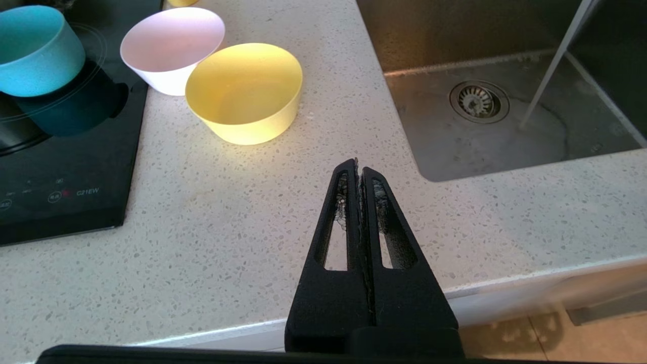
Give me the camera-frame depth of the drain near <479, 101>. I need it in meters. 0.655 meters
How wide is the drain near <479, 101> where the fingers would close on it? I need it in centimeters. 11.4 centimeters
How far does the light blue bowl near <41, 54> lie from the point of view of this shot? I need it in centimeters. 35.6 centimeters
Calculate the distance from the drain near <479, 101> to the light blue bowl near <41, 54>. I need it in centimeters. 69.0 centimeters
